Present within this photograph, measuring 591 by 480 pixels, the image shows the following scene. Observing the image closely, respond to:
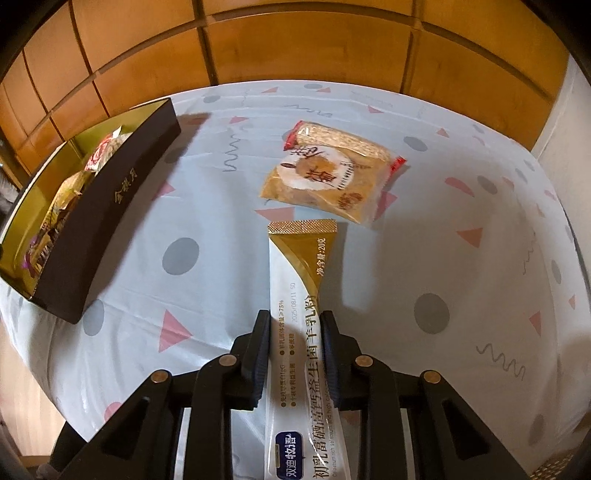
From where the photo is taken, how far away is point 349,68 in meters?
0.304

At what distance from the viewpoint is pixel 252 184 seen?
18.5cm

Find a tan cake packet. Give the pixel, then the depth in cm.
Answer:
(325, 177), 15.3 cm

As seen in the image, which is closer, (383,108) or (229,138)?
(229,138)

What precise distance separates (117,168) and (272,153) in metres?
0.153

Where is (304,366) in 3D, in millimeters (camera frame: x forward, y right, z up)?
(98, 5, -51)

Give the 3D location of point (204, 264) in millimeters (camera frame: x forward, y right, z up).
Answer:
(148, -61, -5)

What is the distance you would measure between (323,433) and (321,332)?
0.162ft

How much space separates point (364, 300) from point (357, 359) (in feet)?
0.193

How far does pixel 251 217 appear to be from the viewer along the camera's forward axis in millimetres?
167

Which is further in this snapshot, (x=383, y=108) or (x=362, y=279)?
(x=383, y=108)

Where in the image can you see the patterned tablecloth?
(462,240)

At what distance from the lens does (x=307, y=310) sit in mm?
112

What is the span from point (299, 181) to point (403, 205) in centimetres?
9.0

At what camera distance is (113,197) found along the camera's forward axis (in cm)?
15.8

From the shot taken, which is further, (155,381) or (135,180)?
(135,180)

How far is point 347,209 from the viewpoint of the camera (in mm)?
140

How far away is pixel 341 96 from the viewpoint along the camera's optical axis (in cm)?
27.9

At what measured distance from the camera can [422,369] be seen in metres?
0.109
